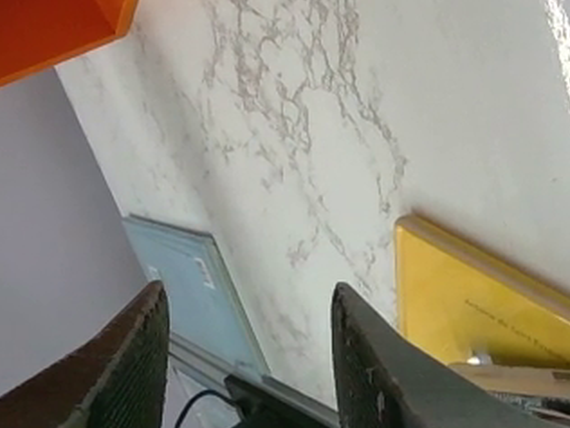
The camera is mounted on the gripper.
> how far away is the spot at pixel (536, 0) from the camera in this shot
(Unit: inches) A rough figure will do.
10 inches.
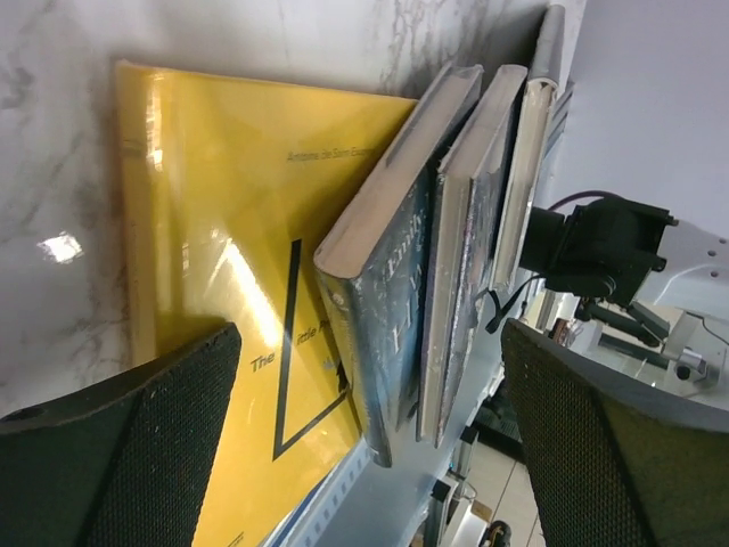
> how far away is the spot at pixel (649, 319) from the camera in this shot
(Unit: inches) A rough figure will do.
41 inches.
